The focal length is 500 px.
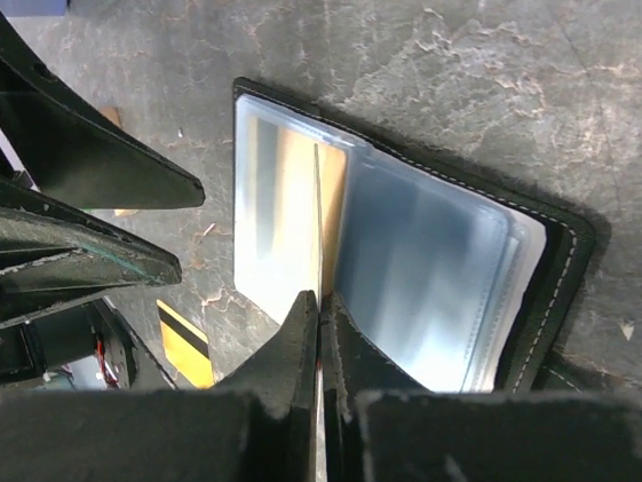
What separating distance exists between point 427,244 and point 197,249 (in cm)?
19.0

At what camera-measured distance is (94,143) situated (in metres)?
0.208

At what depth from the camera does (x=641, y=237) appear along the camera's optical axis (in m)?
0.108

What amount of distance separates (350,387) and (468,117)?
0.289 ft

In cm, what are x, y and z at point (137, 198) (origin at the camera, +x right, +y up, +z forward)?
(-8.4, 1.9, 22.7)

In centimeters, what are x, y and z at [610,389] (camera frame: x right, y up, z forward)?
(7.2, -3.7, 12.1)

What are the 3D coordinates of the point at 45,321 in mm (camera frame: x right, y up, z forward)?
(-279, -81, 501)

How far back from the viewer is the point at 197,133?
266mm

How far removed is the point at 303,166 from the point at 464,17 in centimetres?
7.5

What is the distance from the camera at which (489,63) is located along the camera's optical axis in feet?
0.415

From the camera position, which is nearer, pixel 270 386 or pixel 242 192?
pixel 270 386

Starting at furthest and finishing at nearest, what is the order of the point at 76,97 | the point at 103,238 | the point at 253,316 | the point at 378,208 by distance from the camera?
the point at 253,316
the point at 76,97
the point at 103,238
the point at 378,208

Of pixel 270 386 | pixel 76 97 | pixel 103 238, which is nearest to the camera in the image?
pixel 270 386

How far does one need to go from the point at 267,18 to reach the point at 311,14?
0.028 meters

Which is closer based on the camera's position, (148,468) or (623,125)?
(148,468)

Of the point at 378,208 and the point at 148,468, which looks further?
the point at 378,208

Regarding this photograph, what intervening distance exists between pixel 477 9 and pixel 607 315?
0.082 metres

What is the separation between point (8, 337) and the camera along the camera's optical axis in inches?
18.50

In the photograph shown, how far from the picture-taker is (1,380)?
0.460 meters

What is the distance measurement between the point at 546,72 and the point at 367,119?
6.2cm

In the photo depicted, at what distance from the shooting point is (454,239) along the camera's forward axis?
135mm

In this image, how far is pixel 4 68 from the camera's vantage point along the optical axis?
0.612 ft

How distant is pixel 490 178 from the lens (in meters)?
0.134
